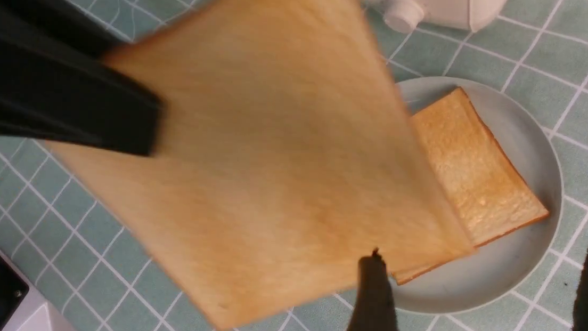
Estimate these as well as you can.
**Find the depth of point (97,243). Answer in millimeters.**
492 millimeters.

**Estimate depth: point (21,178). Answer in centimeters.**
56.4 centimeters.

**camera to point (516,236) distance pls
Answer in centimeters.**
35.8 centimeters.

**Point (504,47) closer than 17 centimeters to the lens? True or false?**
False.

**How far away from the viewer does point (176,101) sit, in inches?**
5.9 inches.

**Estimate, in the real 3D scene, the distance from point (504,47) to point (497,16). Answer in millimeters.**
32 millimeters.

